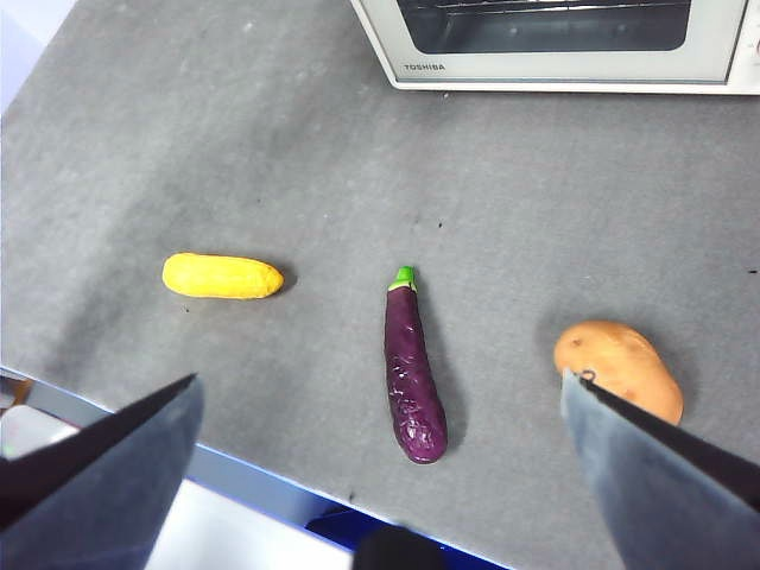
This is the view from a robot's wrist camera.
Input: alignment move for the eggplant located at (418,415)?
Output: Right: 2.2 centimetres, down: 16.1 centimetres
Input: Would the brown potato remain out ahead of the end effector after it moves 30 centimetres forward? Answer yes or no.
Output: No
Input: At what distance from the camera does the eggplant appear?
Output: Approx. 39.4 centimetres
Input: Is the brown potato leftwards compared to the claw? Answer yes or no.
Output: No
